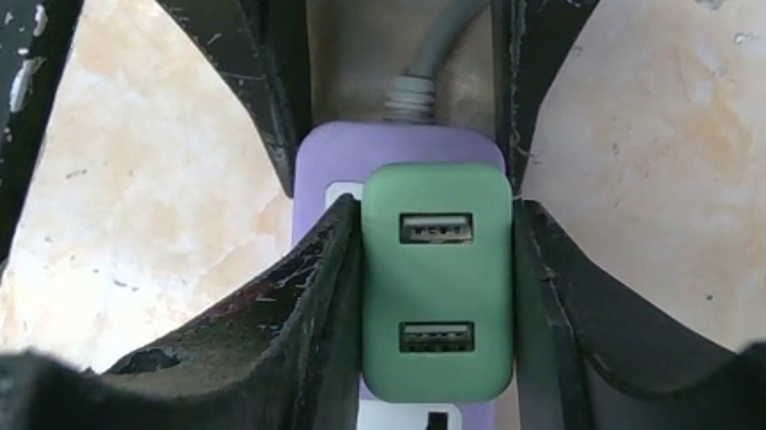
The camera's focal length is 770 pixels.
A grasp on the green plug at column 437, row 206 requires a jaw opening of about 1.9 cm.
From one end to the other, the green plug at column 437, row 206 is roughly 3.8 cm.
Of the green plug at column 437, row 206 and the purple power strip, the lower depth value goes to the green plug.
